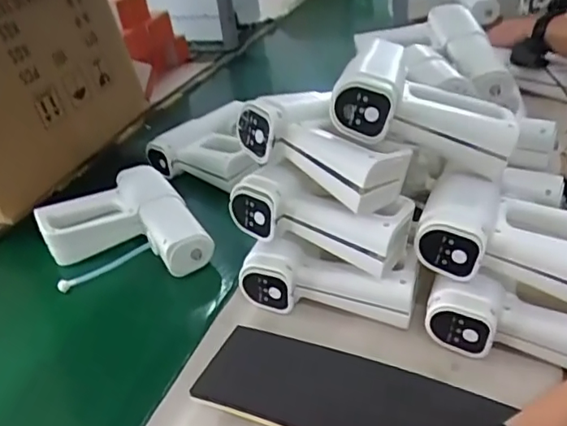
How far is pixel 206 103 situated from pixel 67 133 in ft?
2.511

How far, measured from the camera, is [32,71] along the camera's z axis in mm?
771

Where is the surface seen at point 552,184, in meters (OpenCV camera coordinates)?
(0.326, -0.034, 0.679)

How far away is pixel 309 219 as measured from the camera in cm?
56.2

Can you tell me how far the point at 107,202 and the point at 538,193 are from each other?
0.562m

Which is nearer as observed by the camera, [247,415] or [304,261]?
[247,415]

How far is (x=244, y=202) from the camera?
582 mm

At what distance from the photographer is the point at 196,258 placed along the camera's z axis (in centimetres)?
68.5

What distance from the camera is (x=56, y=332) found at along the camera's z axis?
2.856ft

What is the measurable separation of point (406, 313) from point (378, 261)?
0.064 meters

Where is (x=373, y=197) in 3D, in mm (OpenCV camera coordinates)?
(86, -14, 534)

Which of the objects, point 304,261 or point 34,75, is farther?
point 34,75

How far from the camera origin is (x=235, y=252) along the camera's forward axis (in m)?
0.881

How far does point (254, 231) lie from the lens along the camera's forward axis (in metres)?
0.591

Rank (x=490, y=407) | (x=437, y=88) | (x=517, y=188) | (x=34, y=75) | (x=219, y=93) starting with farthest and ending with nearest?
(x=219, y=93) → (x=34, y=75) → (x=517, y=188) → (x=437, y=88) → (x=490, y=407)

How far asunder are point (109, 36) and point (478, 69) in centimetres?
58.4

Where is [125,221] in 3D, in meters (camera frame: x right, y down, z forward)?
(-0.208, 0.011, 0.738)

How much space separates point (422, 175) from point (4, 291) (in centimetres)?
61.6

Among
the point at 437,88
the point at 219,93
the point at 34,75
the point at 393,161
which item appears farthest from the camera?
the point at 219,93

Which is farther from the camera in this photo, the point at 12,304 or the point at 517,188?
the point at 12,304

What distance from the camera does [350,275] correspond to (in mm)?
561

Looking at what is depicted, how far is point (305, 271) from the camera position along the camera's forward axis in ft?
1.907

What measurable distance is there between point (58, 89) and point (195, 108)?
797 mm
